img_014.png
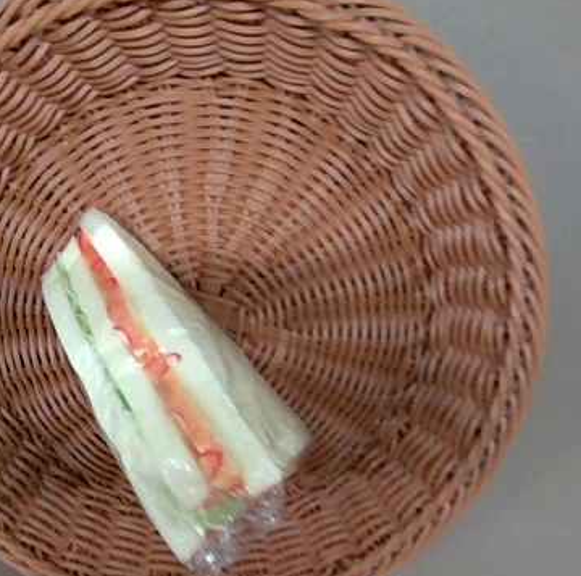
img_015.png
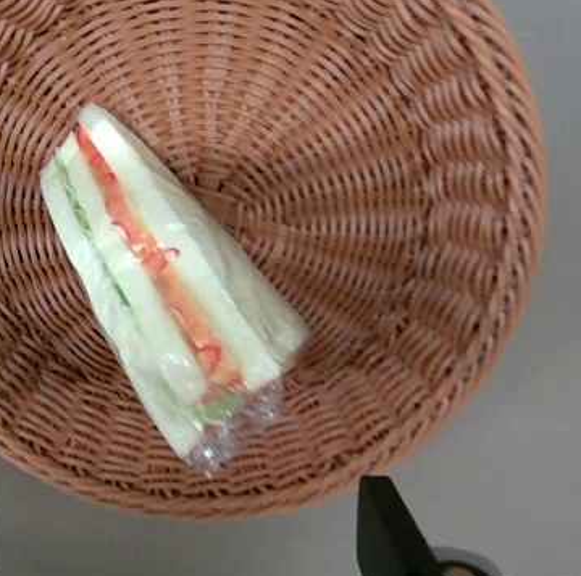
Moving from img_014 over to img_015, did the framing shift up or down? Down
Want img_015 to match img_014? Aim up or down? Up
